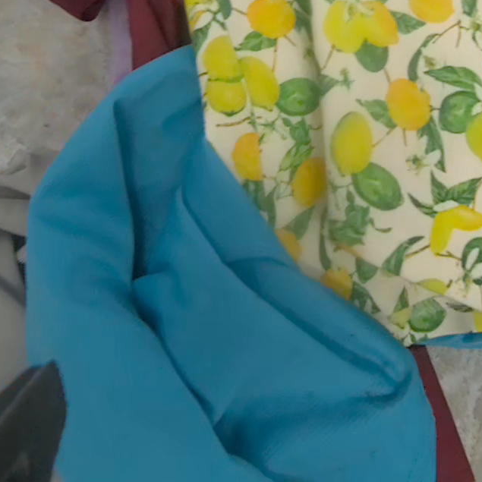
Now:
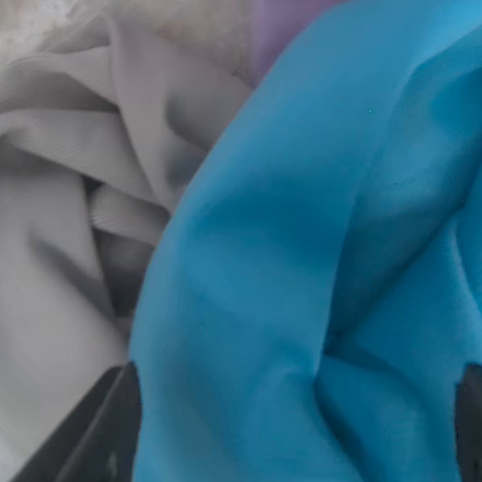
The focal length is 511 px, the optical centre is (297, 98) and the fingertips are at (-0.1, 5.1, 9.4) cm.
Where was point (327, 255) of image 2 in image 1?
[114, 218]
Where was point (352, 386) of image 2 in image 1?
[147, 283]
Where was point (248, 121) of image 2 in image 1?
[59, 159]
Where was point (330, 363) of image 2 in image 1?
[139, 279]
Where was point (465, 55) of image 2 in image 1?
[166, 99]
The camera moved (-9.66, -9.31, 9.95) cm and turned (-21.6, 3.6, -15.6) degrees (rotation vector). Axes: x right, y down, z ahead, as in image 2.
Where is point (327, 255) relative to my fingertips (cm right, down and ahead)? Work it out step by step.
Same point in image 1: (114, 218)
Lens distortion: small
With the camera's turn undone = (114, 218) rotated by (21.6, -3.6, 15.6) degrees = (77, -34)
Disparity in y = -34 - 255 = -289 px
Pixels from centre = -34 - 98 = -132 px
Depth = (focal length * move down - pixels from centre * move ahead) / disparity = (511 * (-9.31) - (-132) * 9.95) / (-289) = (-4757.41 - (-1313.4)) / (-289) = -3444.01 / (-289) = 11.9 cm
Right of the camera ~ 0.7 cm
Down from the camera ~ 3.4 cm
Offset = (right, down, depth) - fingertips = (0.7, 3.4, 11.9) - (-0.1, 5.1, 9.4) = (0.8, -1.7, 2.5) cm
Would closing now pinch that exact spot? no
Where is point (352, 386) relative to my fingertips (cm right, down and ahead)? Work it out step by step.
Same point in image 1: (147, 283)
Lens distortion: small
With the camera's turn undone = (147, 283) rotated by (21.6, -3.6, 15.6) degrees = (102, 37)
Disparity in y = 37 - 386 = -349 px
Pixels from centre = 37 - 98 = -61 px
Depth = (focal length * move down - pixels from centre * move ahead) / disparity = (511 * (-9.31) - (-61) * 9.95) / (-349) = (-4757.41 - (-606.95)) / (-349) = -4150.46 / (-349) = 11.9 cm
Right of the camera ~ 1.3 cm
Down from the camera ~ 6.3 cm
Offset = (right, down, depth) - fingertips = (1.3, 6.3, 11.9) - (-0.1, 5.1, 9.4) = (1.4, 1.2, 2.5) cm
Would closing now pinch that exact spot? no
